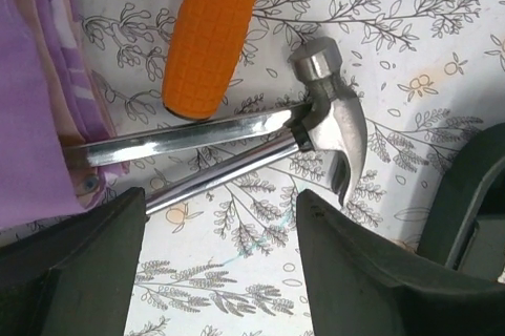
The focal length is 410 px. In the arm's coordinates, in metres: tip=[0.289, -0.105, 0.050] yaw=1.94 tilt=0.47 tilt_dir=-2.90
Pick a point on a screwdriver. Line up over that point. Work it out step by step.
Screwdriver: pixel (218, 2)
Going straight down, the gripper lands at: (214, 146)
Offset right in the picture: about 0.001 m
Offset up in the picture: about 0.066 m
Picture right, in the arm's axes = (cos(yaw), sin(yaw)) = (cos(1.94), sin(1.94)) = (-0.361, 0.933)
Picture up, in the arm's axes = (-sin(yaw), cos(yaw)) = (-0.933, -0.361)
Move = offset right * picture right + offset up * picture up = 0.001 * (-0.361, 0.933) + 0.066 * (-0.933, -0.361) = (-0.062, -0.023) m
Target = tip + move = (0.289, -0.105) + (-0.062, -0.023) = (0.227, -0.128) m
Distance to move = sqrt((-0.062)^2 + (-0.023)^2) = 0.066 m
Lined up before moving (within 0.02 m)? 0.066 >= 0.02, so no
